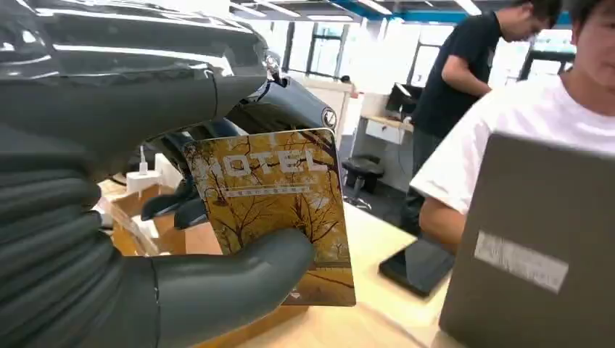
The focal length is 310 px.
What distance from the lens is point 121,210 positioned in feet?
1.167

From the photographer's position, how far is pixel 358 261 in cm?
45.9

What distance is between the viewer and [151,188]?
0.399 metres

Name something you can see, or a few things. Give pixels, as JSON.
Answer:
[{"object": "glossy rectangular hotel card", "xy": [278, 214]}]
